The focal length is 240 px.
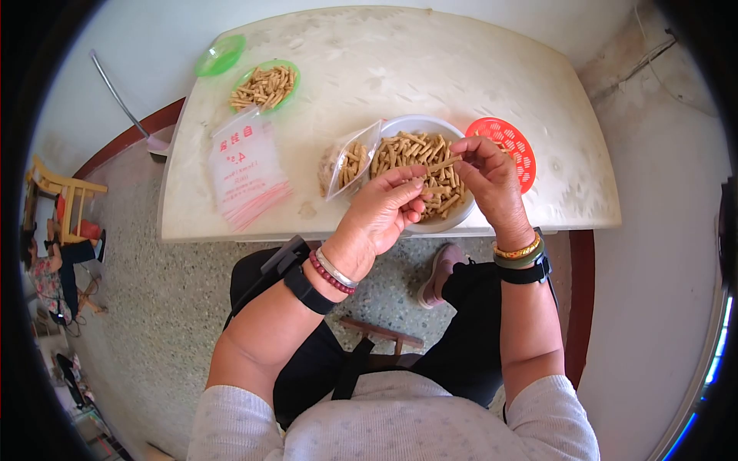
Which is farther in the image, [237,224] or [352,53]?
[352,53]

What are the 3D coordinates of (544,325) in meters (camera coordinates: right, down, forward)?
(0.221, 0.117, 0.240)

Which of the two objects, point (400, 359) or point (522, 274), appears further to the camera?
point (400, 359)

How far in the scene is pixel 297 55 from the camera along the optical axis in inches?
16.92

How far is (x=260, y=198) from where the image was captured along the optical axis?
0.380 m

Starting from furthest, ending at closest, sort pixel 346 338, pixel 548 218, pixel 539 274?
1. pixel 346 338
2. pixel 548 218
3. pixel 539 274

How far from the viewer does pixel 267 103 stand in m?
0.370

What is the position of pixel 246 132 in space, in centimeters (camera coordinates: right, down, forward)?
(-25.1, -19.9, 37.0)

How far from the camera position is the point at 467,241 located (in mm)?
885

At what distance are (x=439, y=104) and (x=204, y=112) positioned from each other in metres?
0.559

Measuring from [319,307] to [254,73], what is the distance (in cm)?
50.2

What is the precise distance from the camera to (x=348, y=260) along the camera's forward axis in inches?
9.93

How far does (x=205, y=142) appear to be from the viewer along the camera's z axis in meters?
0.391

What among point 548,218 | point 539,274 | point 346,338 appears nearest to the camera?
point 539,274

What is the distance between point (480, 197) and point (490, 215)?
25 mm

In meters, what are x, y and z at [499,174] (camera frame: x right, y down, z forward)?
(0.134, -0.069, 0.231)

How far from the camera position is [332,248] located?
0.821ft

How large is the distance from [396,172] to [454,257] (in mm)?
582

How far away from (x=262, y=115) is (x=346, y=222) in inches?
12.02

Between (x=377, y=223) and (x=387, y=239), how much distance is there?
0.108 ft

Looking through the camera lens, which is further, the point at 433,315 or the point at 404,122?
the point at 433,315

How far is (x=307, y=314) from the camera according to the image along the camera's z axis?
0.818 feet

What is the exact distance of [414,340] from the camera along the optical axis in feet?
2.605
